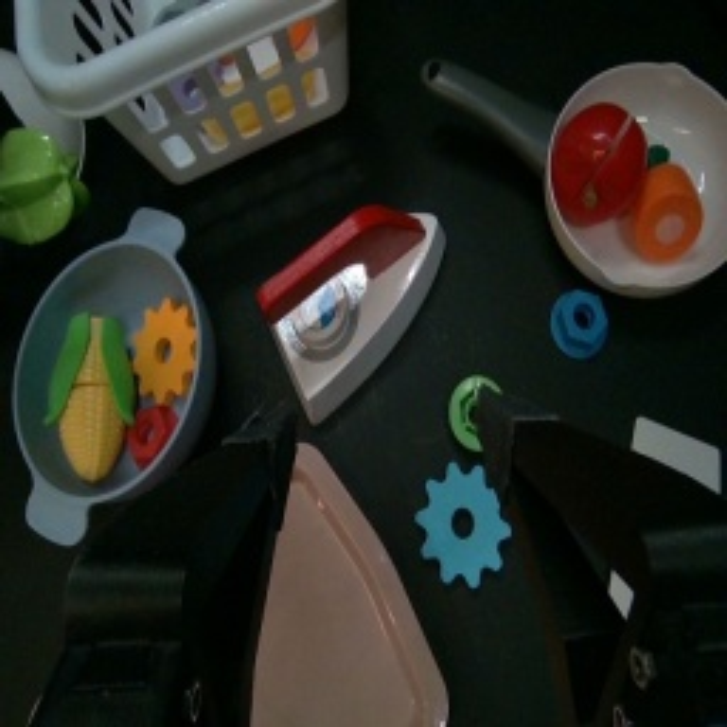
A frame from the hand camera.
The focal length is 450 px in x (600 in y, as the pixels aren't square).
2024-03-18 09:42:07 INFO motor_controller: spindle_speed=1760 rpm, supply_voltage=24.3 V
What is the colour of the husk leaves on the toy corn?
Green
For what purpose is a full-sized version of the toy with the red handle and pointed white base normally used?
Pressing wrinkles out of clothes
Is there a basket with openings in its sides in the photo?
Yes, there is a basket with openings in its sides.
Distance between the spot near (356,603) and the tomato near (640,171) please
That's roughly 251 mm.
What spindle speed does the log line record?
The log line records a spindle speed of 1760 rpm.
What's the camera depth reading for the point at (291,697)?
Maybe 254 mm.
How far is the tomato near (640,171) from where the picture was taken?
The depth is 257 mm.
